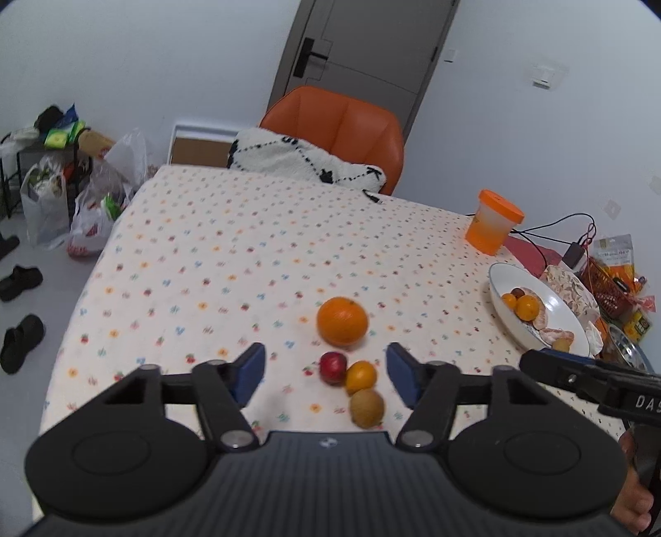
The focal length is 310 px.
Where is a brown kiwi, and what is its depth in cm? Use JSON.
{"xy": [367, 407], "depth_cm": 19.5}
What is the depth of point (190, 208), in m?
0.357
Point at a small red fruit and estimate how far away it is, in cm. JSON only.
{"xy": [332, 367], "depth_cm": 21.4}
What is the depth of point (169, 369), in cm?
18.8
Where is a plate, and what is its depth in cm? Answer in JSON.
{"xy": [501, 313], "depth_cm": 33.9}
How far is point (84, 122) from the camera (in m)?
1.097
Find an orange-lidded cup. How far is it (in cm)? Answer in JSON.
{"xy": [492, 233], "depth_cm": 52.5}
